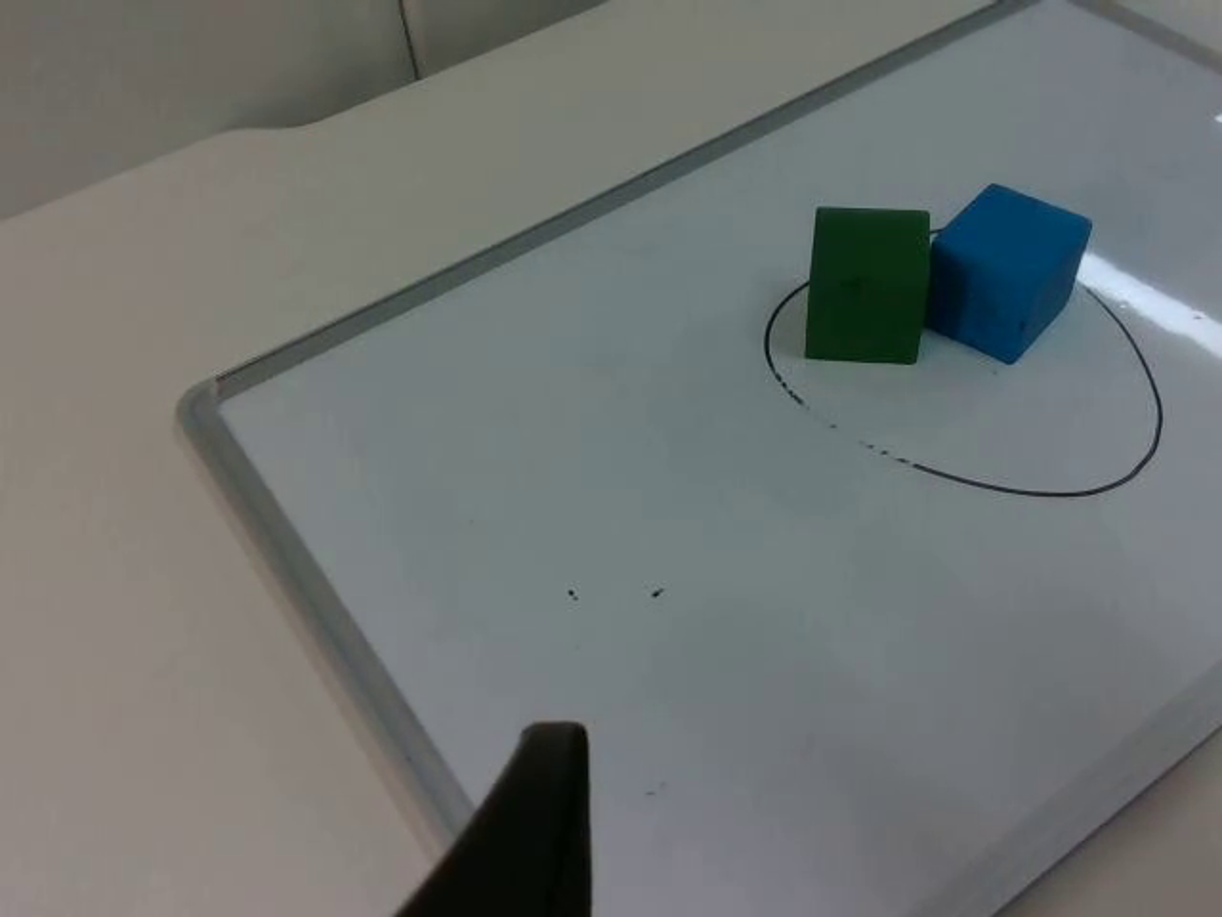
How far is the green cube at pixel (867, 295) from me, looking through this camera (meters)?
0.51
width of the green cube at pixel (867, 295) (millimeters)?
49
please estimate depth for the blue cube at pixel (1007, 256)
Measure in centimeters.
50
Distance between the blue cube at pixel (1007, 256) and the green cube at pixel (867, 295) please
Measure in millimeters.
59
